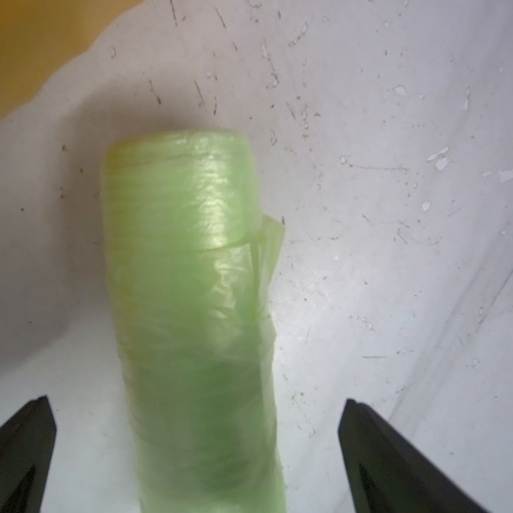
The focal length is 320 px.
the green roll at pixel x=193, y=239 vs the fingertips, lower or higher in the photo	higher
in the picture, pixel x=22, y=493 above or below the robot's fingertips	below
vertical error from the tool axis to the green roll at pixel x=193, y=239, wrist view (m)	0.05 up
